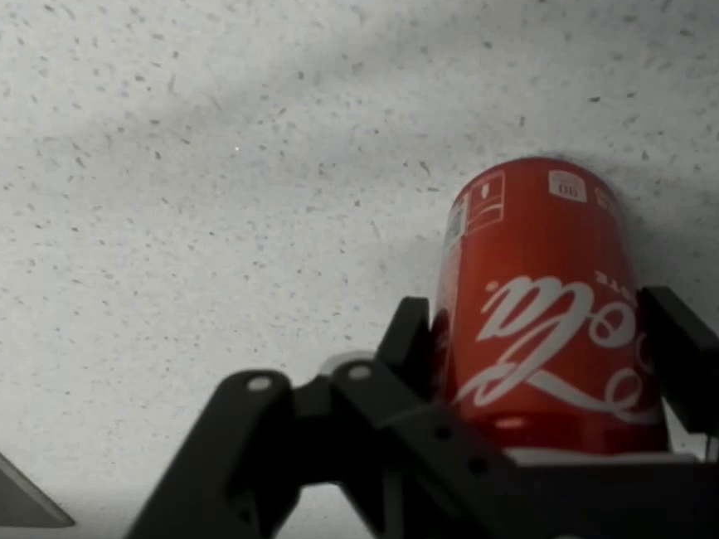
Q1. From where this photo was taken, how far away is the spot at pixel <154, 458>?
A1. 38.0 cm

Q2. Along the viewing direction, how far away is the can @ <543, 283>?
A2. 14.0 cm

